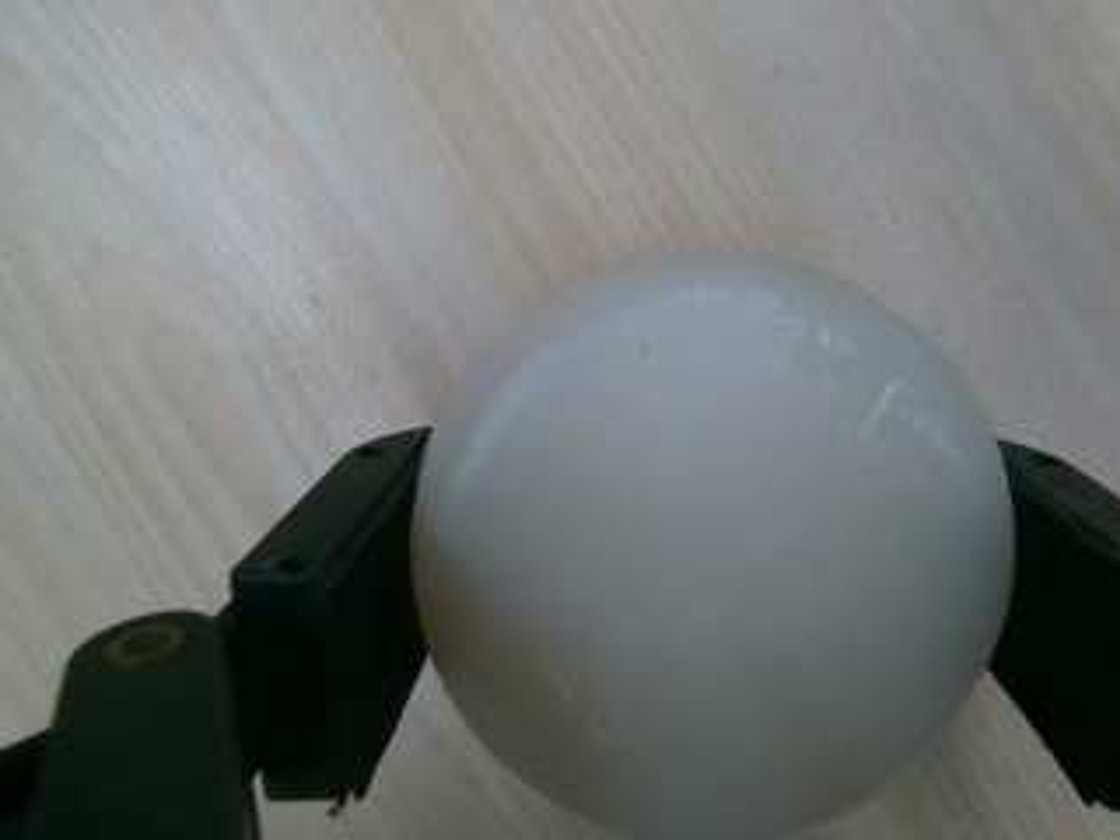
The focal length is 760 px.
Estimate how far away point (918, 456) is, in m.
0.073
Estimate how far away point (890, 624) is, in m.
0.073
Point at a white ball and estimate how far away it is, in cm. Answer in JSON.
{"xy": [715, 509], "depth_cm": 7.1}
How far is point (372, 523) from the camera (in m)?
0.076
